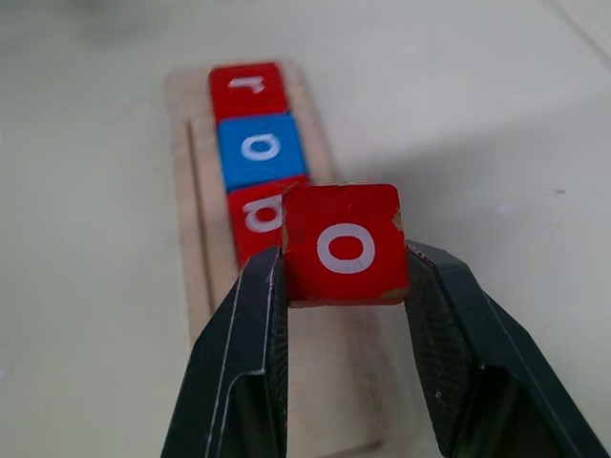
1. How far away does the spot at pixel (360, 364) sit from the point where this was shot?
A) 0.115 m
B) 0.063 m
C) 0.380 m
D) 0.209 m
A
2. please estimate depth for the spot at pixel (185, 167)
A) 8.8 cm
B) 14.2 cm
B
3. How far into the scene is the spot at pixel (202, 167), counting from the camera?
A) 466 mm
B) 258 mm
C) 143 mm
C
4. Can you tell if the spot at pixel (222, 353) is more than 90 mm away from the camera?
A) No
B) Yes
A
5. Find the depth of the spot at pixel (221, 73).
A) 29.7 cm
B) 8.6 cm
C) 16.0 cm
C
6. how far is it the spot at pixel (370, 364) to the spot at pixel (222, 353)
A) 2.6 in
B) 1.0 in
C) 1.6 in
A
